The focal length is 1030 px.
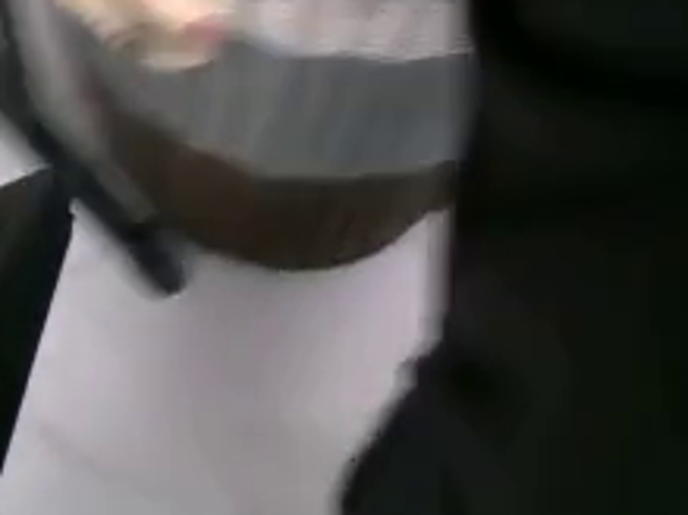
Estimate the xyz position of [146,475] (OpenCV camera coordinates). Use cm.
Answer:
(-16.4, 18.1, 86.3)

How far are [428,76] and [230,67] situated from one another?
13.7 cm

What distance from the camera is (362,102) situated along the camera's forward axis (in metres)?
0.720

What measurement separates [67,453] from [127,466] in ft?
0.164

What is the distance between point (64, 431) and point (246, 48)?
1.279 ft

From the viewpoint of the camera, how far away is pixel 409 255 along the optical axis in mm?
994

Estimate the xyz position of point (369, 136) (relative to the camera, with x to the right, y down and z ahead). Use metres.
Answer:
(0.019, -0.091, 0.761)

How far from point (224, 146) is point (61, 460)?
0.986ft

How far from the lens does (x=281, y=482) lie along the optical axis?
0.881 m

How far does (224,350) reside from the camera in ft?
3.033

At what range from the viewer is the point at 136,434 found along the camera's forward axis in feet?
2.882

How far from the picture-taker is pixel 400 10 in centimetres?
63.6

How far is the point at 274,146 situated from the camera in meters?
0.765

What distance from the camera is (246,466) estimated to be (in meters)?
0.882

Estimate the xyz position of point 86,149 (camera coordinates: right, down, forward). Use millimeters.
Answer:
(-241, -102, 965)

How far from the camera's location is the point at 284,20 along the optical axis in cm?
63.3
